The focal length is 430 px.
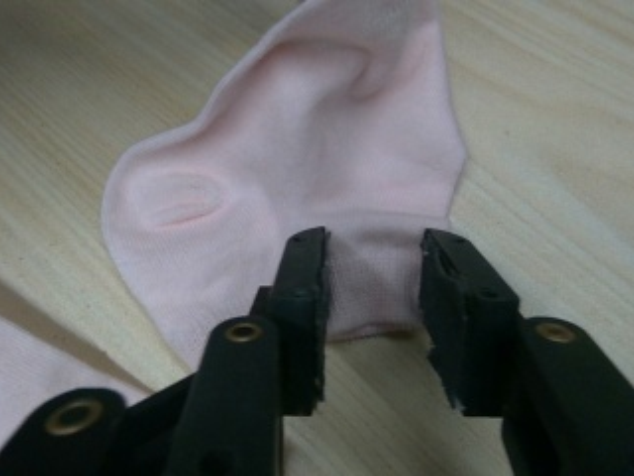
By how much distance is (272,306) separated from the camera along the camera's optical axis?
0.072m

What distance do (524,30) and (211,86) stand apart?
0.102 m

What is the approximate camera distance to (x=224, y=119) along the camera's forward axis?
0.113m

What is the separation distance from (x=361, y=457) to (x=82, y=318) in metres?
0.084

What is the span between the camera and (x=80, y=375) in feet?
0.363

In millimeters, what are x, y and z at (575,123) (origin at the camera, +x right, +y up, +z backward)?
(77, 34, -124)

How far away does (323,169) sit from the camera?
107mm

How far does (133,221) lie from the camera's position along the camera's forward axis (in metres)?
0.126

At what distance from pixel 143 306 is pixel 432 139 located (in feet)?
0.295

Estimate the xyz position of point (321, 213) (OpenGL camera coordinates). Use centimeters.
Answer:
(0.1, 0.6, -10.3)

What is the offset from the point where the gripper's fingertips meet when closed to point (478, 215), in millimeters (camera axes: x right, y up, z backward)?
(31, 13, -8)

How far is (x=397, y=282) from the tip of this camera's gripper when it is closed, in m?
0.017

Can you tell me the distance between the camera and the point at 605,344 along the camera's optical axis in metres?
0.107

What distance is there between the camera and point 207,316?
98 millimetres

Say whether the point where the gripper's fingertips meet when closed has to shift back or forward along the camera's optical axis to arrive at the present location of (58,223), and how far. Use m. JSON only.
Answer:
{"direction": "forward", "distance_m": 0.018}

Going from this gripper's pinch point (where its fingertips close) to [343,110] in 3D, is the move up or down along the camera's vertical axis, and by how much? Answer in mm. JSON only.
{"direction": "up", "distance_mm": 40}

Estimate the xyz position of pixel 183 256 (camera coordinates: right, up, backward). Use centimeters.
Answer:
(-3.1, -0.4, -10.3)

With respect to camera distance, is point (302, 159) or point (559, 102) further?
point (559, 102)

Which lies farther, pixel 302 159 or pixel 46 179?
pixel 46 179

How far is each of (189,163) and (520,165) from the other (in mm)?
92

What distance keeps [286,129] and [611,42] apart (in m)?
0.109

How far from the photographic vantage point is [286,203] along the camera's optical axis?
105 mm

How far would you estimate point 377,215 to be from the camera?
0.099 m

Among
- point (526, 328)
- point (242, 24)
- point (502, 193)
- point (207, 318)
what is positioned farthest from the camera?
point (242, 24)

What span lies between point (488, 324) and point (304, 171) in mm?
57

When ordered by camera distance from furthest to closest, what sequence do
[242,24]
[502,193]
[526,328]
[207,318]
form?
[242,24] → [502,193] → [207,318] → [526,328]

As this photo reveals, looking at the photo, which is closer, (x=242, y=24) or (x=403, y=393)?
(x=403, y=393)
